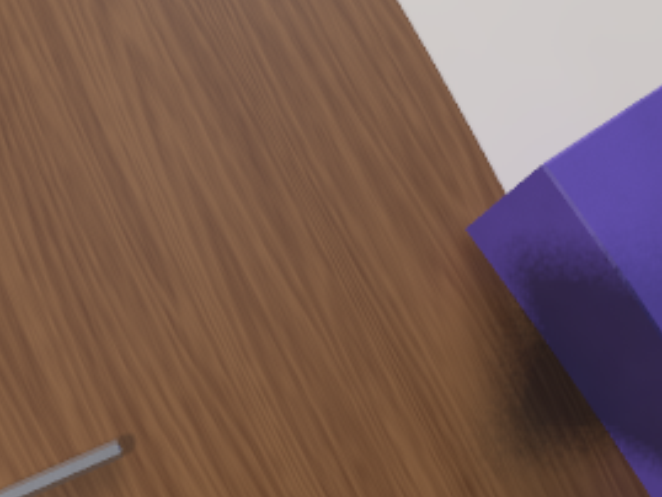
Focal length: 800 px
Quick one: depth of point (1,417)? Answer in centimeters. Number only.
19.9
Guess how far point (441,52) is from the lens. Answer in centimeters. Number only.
25.0
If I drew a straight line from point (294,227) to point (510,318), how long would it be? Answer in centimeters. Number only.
6.8
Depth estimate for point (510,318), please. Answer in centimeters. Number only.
23.0
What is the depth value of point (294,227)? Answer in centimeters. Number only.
22.6
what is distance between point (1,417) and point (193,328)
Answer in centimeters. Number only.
5.8
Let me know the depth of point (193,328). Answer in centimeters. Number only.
21.4
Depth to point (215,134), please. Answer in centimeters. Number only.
22.9
